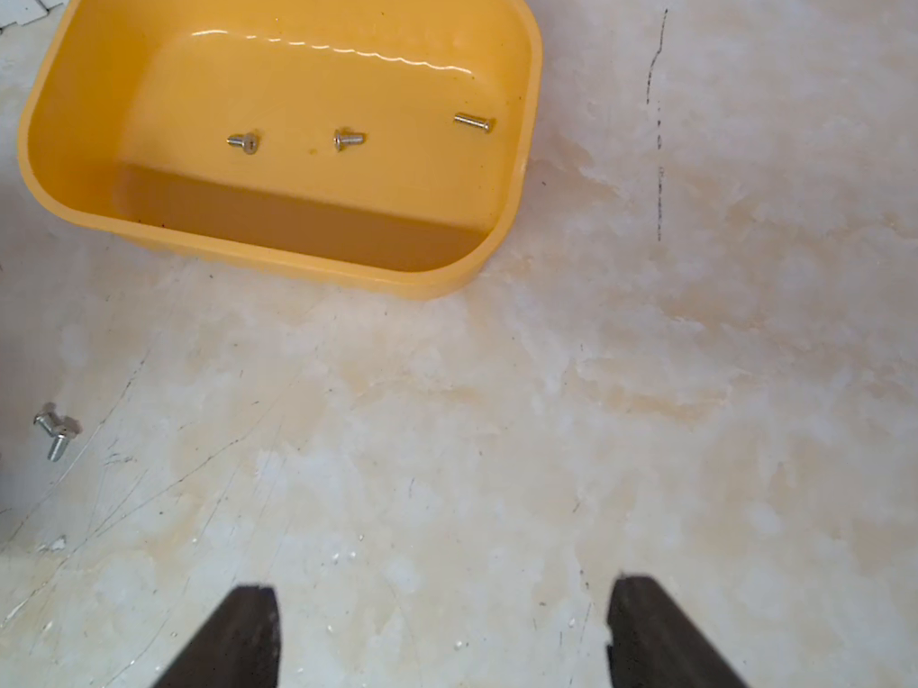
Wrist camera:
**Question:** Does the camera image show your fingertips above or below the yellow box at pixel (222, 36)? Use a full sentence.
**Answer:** In the camera image, the fingertips are below the yellow box at pixel (222, 36).

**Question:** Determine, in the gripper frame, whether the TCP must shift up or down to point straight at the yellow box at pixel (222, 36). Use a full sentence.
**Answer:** For pointing at the yellow box at pixel (222, 36), the required vertical shift in the gripper frame is up.

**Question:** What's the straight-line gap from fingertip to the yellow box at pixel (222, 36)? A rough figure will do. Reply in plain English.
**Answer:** Straight-line range from the fingertips to the yellow box: 37 centimeters.

